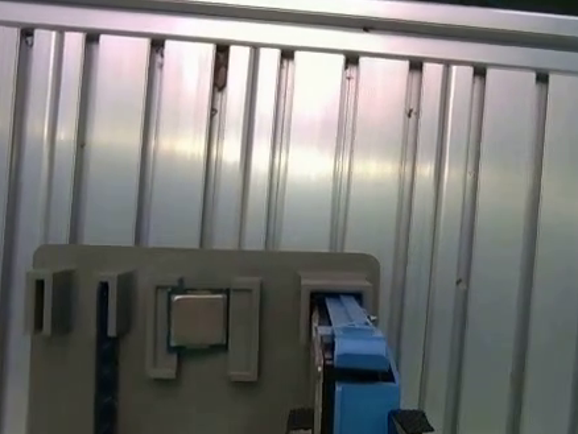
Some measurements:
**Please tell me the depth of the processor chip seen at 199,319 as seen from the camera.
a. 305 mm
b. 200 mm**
a.

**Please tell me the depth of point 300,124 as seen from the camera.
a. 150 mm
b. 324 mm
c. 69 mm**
b.

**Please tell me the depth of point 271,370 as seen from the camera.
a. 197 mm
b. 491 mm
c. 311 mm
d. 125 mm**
c.

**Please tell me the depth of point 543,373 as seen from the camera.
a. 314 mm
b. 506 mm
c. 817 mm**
a.

